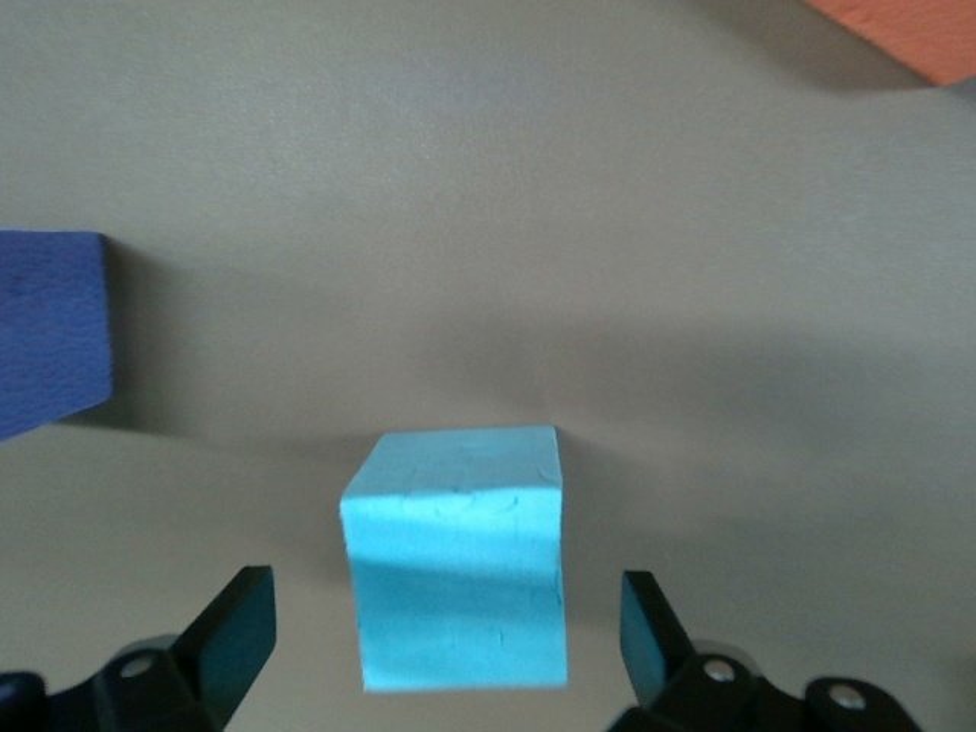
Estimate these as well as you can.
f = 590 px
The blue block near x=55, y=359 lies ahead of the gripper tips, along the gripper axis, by 3.1 cm.
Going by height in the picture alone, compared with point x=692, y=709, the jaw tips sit higher.
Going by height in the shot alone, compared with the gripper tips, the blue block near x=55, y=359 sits higher.
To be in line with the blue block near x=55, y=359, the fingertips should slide 12.8 cm to the left.
